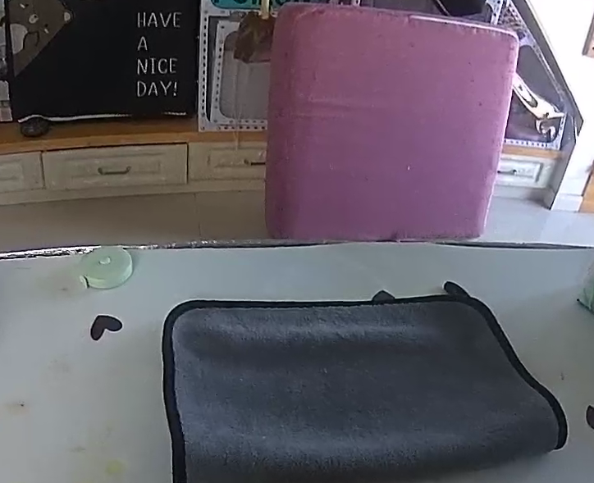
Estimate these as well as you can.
- Compute the depth of the white table seen at (81, 403) in camera coordinates. Report lengths in metres. Digits only.
= 0.434
- how far is the small green disc seen at (107, 266) from the grey towel seen at (344, 395) in real life
Report lengths in metres. Digits only.
= 0.252
- Estimate the camera's range to the grey towel seen at (344, 395). Report lengths in metres. Digits only.
= 0.458
- Where along the depth axis is the small green disc seen at (107, 266), counting from the camera (metres)? Digits only.
= 0.551
- Which is the more faraway one, the pink chair seen at (389, 120) or point (337, 398)?
= pink chair seen at (389, 120)
